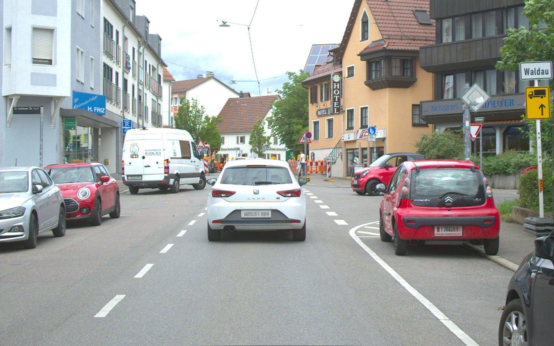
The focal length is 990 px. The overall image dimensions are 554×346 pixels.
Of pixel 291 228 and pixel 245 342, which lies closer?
pixel 245 342

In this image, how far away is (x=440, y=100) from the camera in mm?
50625

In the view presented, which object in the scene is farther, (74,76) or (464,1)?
(464,1)

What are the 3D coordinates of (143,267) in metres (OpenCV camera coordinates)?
(-1.80, 1.34, 13.55)

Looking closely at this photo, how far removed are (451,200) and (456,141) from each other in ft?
102

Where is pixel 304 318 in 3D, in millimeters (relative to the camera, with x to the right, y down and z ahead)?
(277, 1407, 9397)

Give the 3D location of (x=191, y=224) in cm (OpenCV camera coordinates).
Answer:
(-181, 119, 2149)

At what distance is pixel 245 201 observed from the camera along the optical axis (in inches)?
645

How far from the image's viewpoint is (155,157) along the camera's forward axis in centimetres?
3895

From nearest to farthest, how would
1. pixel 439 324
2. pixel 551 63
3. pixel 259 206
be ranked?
pixel 439 324 < pixel 259 206 < pixel 551 63

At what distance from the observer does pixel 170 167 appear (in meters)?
38.9

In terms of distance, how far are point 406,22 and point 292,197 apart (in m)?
44.0

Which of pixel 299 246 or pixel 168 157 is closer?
pixel 299 246

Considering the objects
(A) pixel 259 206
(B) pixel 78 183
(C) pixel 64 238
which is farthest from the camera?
(B) pixel 78 183

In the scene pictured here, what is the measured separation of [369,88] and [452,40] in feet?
34.4

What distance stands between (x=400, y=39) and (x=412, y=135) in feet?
18.5

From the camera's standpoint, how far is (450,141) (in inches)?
1791

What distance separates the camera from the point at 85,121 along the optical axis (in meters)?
41.7

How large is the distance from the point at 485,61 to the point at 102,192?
99.2ft

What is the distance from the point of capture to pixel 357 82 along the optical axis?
62.6 m

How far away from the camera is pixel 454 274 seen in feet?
43.3

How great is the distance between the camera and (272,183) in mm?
16389

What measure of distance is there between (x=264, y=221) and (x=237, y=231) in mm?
534
